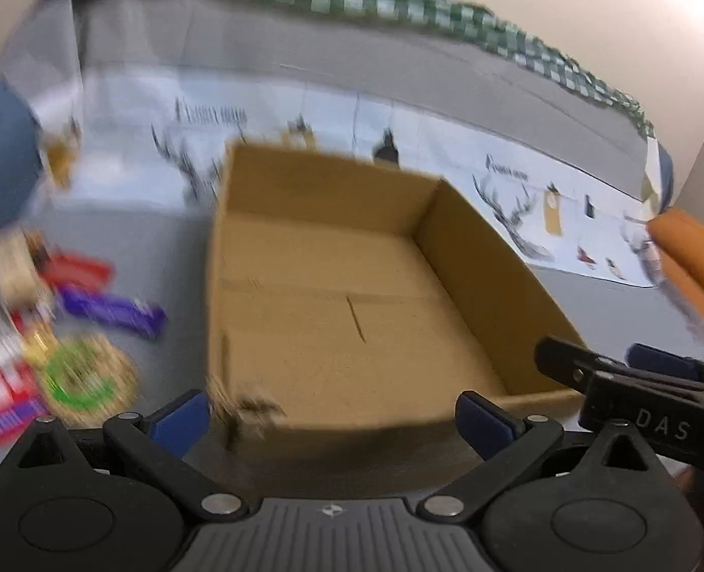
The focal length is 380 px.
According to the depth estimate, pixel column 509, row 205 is 77.2 centimeters from the camera.
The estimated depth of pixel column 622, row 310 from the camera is 69.7 centimeters.
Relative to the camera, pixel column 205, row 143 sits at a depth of 56.0 centimeters.
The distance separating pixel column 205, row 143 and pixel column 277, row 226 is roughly 24.5 centimeters.
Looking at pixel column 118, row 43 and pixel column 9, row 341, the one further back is pixel column 118, row 43.
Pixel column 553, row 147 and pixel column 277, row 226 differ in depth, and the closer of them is pixel column 277, row 226.
